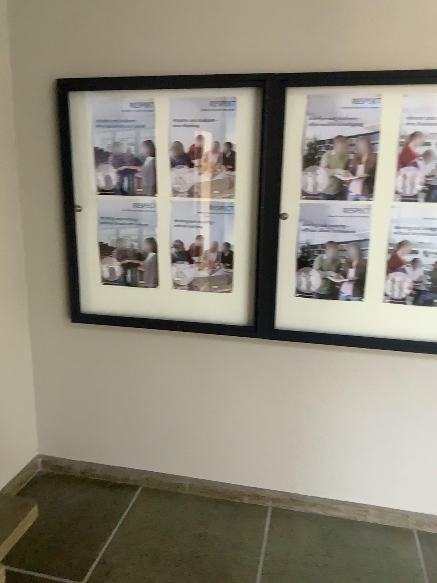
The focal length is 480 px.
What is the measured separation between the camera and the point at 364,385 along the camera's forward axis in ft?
7.25

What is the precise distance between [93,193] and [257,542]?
1.75 metres

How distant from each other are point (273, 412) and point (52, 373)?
1.17 meters

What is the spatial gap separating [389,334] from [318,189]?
2.33ft

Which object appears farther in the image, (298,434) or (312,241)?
(298,434)

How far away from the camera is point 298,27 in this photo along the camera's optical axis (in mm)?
1940

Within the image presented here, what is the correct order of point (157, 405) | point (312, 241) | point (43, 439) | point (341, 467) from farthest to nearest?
point (43, 439), point (157, 405), point (341, 467), point (312, 241)

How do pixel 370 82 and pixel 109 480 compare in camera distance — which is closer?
pixel 370 82

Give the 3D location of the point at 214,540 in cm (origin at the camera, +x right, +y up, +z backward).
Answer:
(-2, -114, -216)

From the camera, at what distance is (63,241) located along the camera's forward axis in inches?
93.6

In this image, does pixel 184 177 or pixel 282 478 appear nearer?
pixel 184 177

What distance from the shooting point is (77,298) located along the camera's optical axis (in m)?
2.42

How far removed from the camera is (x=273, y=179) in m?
2.07

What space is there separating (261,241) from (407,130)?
2.40ft

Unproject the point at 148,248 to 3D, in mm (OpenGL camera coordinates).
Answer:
(-329, 174, -2285)

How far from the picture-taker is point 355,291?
83.3 inches

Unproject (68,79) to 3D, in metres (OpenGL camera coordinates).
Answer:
(-0.67, 0.93, -2.19)

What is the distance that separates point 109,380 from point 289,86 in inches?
64.5

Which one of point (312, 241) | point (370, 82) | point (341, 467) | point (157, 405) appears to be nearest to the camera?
point (370, 82)

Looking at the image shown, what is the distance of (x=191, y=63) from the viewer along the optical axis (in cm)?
206

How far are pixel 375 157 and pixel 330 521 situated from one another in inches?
65.6

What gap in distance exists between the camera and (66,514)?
2.29 metres

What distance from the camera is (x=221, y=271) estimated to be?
2.24 m
